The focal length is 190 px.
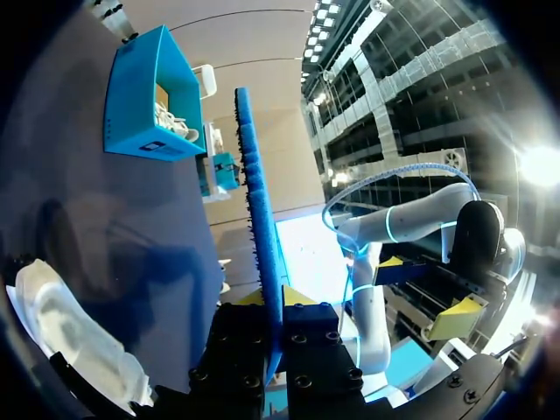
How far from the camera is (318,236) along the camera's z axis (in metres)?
2.01

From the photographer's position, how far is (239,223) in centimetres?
229.2

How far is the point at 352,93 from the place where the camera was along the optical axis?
434.1 centimetres

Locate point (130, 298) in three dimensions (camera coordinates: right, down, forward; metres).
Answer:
(-0.295, 0.168, 0.253)

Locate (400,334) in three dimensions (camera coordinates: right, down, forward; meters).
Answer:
(3.755, 3.693, 3.860)

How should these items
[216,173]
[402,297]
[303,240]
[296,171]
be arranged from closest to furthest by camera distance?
[216,173], [303,240], [296,171], [402,297]

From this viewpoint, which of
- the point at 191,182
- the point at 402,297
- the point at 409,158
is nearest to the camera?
the point at 191,182

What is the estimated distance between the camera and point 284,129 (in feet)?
7.99

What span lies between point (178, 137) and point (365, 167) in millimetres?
5440

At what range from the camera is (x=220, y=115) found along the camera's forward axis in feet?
7.73

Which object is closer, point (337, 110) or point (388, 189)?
point (388, 189)

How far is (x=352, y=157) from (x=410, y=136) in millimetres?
2285

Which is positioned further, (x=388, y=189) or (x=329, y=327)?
(x=388, y=189)

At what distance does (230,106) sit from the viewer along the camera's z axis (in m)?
2.25

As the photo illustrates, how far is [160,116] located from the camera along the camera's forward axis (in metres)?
0.35

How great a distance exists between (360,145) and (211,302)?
18.645 ft

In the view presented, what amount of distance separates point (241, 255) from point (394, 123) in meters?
4.38

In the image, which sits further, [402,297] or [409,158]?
[402,297]

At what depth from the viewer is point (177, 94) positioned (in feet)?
1.74

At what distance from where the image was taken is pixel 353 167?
5380 millimetres

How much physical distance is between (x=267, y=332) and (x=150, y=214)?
477mm

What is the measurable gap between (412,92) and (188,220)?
479.0 centimetres

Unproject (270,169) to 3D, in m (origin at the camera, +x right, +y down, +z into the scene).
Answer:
(-0.097, -0.593, 2.378)
